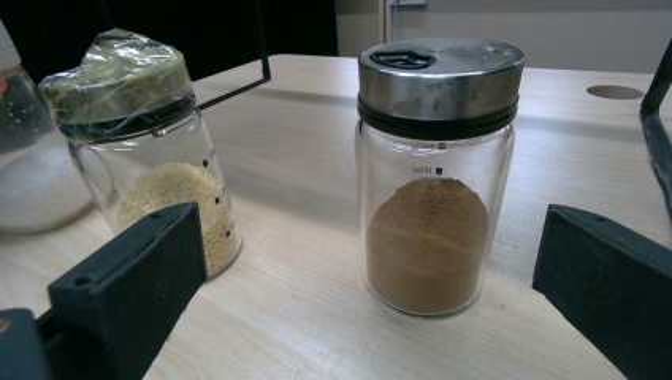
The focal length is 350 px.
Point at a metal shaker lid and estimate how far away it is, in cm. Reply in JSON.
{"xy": [439, 83], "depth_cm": 9.9}
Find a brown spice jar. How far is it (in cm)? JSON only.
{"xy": [428, 227], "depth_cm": 12.6}
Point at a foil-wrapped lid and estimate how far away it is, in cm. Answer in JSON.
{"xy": [124, 92], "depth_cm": 12.9}
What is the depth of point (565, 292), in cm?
7.6
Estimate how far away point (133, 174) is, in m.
0.145
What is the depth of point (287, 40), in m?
1.240
